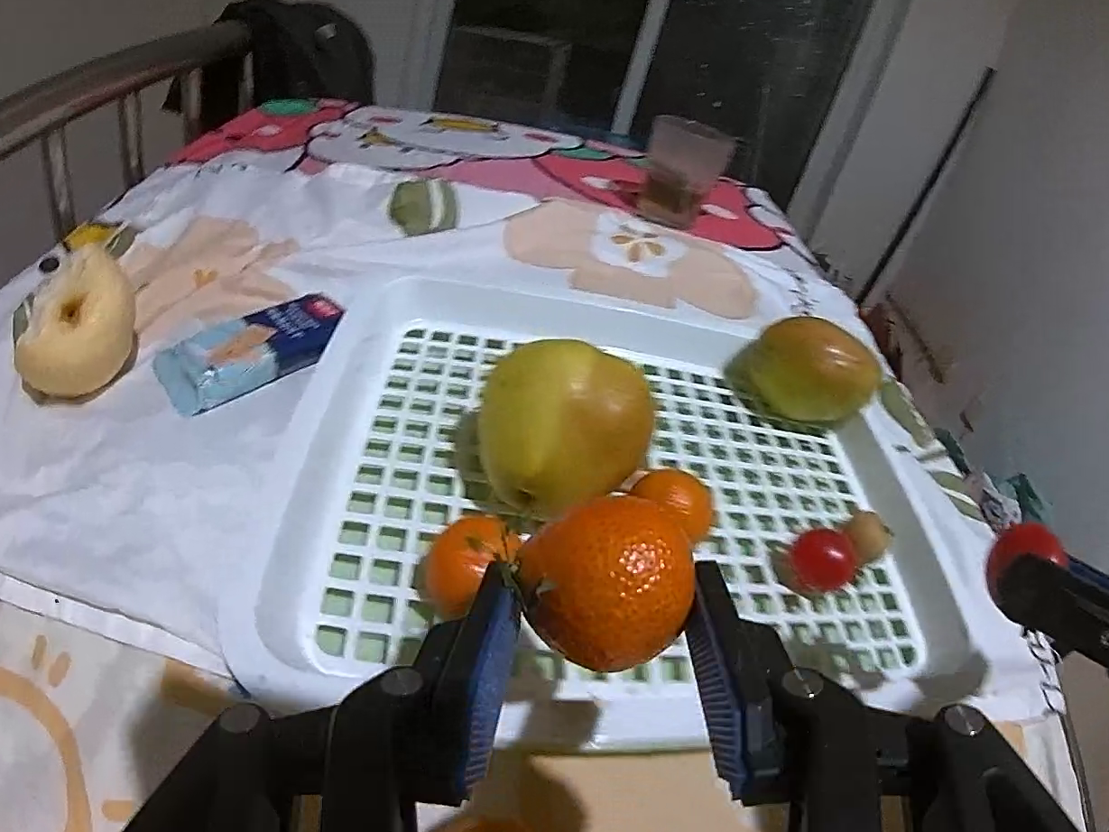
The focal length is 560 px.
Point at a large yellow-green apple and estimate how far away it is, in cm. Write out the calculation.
Pixel: (565, 420)
Edge pixels: (478, 428), (652, 428)
Apparent size = 652 - 478 = 174 px
Actual size ≈ 6.7 cm
Depth = focal length × actual size / apparent size = 560 × 6.7 / 174 = 21.6 cm
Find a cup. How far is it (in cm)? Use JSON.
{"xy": [690, 156], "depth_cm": 50.7}
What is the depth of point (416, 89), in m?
1.661
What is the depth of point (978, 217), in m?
1.483
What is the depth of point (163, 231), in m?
0.303
